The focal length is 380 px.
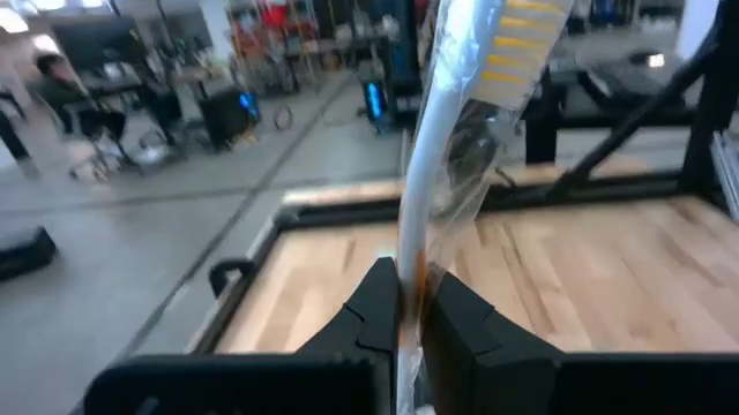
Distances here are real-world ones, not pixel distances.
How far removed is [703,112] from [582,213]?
0.219 metres

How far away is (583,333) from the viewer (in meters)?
0.429

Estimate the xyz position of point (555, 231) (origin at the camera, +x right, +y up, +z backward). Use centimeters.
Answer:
(29.7, -3.2, -60.2)

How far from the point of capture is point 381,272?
96 mm

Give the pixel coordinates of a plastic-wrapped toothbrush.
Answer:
[462, 138]

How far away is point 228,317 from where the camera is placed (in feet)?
1.734

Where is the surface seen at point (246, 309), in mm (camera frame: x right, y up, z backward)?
(-185, -144, -547)

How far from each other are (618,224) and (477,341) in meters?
0.648

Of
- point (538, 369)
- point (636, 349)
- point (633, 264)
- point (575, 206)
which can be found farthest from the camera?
point (575, 206)

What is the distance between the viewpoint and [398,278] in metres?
0.093

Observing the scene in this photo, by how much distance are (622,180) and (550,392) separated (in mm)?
749

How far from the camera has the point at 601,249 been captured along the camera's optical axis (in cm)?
54.5

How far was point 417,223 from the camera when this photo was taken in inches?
3.64

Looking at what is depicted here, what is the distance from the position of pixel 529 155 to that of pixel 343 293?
0.686m

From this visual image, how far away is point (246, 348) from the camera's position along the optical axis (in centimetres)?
47.8

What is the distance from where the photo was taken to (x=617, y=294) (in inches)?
18.41

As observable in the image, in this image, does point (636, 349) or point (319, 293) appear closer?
point (636, 349)

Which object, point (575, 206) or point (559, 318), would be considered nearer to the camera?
point (559, 318)
